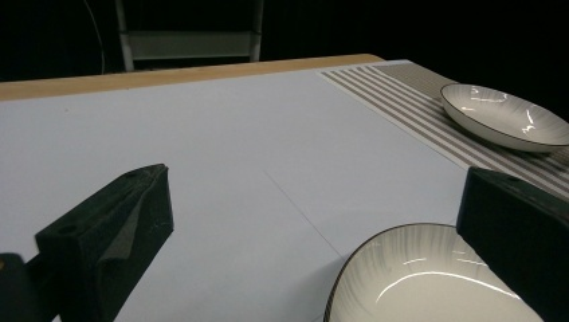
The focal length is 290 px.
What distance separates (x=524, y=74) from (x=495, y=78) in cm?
7.3

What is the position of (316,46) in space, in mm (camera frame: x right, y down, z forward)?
(229, -848, 2138)

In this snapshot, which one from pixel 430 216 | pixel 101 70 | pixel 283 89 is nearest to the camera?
pixel 430 216

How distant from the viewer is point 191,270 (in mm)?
192

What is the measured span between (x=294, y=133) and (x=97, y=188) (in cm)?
20.7

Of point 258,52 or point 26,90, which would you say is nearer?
point 26,90

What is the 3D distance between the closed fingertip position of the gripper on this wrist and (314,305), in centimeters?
11.3

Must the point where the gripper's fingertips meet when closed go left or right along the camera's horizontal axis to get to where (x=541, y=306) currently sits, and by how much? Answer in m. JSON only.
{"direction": "right", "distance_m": 0.048}

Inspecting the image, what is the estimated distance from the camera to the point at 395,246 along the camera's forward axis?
19.2cm

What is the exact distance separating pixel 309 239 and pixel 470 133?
0.328 metres

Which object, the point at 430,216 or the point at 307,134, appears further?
the point at 307,134

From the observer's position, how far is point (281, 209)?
0.248 meters

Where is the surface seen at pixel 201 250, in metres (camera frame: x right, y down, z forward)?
(-0.058, 0.063, 0.205)

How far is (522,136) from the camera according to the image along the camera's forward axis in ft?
1.423

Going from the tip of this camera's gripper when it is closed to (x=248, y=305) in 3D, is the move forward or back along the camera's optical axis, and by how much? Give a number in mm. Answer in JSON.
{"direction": "forward", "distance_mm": 67}

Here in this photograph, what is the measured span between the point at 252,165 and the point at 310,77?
0.267 m

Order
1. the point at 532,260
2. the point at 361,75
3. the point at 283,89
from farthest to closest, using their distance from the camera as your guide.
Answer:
the point at 361,75 > the point at 283,89 > the point at 532,260

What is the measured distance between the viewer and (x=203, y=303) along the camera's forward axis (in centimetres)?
17.6

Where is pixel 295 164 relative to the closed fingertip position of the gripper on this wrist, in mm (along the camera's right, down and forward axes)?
(2, -5, 188)

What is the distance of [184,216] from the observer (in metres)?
0.226

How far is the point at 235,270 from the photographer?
0.198 m

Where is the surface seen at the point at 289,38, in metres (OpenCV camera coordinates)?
(0.030, -0.870, 2.050)

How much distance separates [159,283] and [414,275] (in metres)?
0.167

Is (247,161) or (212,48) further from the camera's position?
(212,48)

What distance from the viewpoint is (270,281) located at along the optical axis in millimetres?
195

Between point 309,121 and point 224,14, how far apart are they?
5.157 ft

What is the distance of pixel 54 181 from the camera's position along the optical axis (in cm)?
23.1
